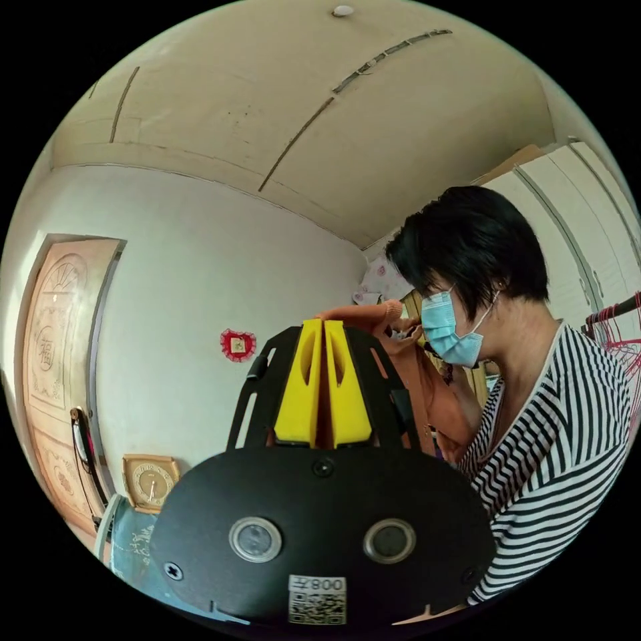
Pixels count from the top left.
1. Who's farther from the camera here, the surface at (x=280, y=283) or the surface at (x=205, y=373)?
The surface at (x=280, y=283)
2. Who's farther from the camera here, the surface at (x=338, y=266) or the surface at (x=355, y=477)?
The surface at (x=338, y=266)
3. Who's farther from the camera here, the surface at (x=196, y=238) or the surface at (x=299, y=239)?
The surface at (x=299, y=239)
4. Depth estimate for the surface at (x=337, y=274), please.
Roughly 7.0 feet
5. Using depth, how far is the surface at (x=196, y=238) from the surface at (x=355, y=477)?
Roughly 5.7 feet
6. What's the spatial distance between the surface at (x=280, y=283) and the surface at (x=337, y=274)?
Roughly 2.5 feet
